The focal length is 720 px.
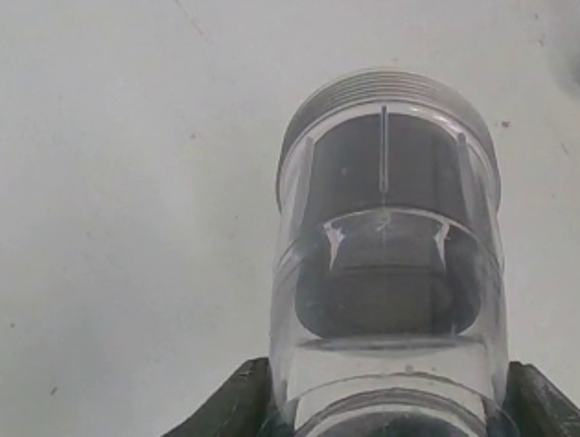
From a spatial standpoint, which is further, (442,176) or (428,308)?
(442,176)

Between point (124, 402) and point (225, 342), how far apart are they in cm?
4.9

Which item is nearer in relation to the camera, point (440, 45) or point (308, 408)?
point (308, 408)

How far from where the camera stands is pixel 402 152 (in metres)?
0.153

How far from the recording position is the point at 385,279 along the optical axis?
129 mm

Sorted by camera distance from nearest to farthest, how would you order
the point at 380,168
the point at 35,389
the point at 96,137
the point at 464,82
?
the point at 380,168 < the point at 35,389 < the point at 96,137 < the point at 464,82

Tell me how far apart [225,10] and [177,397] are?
0.623 ft

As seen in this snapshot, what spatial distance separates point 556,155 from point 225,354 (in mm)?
203

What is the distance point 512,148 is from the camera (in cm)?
37.5

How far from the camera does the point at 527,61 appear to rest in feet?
1.283

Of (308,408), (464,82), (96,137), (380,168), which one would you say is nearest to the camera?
(308,408)

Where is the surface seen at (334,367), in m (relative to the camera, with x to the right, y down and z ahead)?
(0.008, 0.025, 0.121)

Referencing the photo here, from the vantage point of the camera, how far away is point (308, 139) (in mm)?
170

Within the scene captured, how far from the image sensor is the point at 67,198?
1.113ft

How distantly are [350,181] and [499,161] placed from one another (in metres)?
0.244

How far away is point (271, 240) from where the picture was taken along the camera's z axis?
1.132 feet

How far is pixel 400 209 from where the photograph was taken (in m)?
0.140

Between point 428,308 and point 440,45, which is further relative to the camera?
point 440,45

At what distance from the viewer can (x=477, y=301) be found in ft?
0.439

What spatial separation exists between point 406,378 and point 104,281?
0.772 ft

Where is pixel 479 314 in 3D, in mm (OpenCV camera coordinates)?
(36, 18, 133)

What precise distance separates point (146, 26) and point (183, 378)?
0.554 ft

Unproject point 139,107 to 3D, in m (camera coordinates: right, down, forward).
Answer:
(-0.069, -0.051, 0.356)
